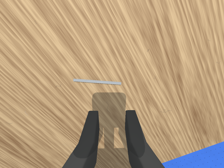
Out of point (107, 159) and point (29, 54), closest to the camera is point (29, 54).
Of point (214, 145) and point (69, 84), nearest the camera position is point (69, 84).
The z-distance from the camera to point (10, 31) is 13.4 centimetres.
